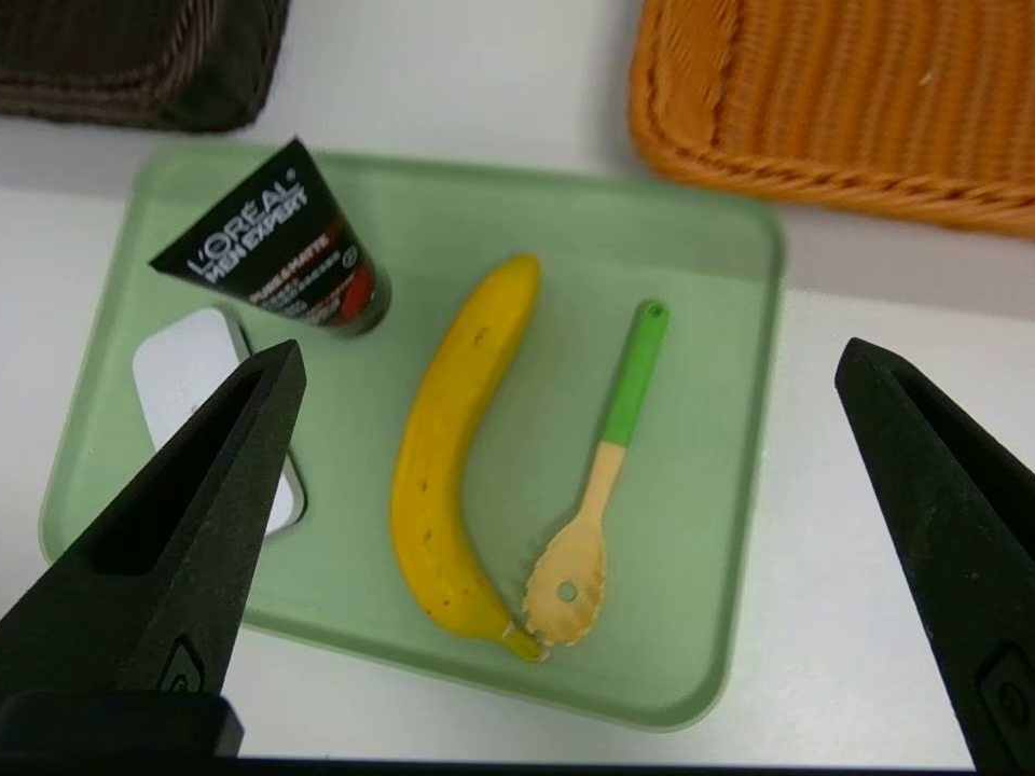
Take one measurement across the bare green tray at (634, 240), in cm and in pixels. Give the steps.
Real size ~ 27.2 cm
Opposite edges: (367, 656), (489, 168)
Apparent size = sqrt((489 - 367)**2 + (656 - 168)**2) = 503 px
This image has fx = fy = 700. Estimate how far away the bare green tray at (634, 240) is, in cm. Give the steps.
Depth = focal length * real size / apparent size = 700 * 27.2 / 503 = 37.9 cm
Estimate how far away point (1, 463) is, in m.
0.422
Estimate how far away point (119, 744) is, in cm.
5.4
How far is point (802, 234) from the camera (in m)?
0.362
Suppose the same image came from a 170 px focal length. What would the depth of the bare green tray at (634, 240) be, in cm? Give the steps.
Depth = focal length * real size / apparent size = 170 * 27.2 / 503 = 9.2 cm
